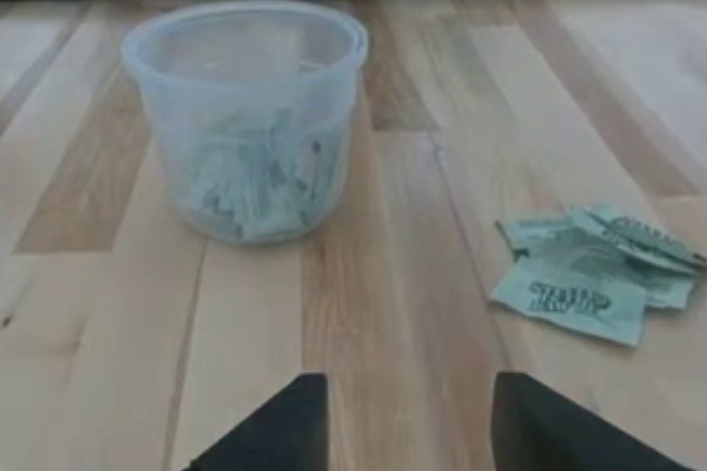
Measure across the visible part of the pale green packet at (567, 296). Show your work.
Physical size ~ 5.9 cm
Opposite edges: (503, 279), (643, 317)
Size in pixels = sqrt((643 - 503)**2 + (317 - 279)**2) = 145 px
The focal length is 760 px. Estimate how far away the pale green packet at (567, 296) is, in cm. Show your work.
Distance from the camera = focal length * physical size / size in pixels = 760 * 5.9 / 145 = 30.9 cm
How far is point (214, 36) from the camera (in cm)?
36.0
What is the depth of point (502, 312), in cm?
31.4
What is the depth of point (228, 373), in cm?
28.7
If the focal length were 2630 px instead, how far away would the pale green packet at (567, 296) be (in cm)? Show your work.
Distance from the camera = focal length * physical size / size in pixels = 2630 * 5.9 / 145 = 107.0 cm
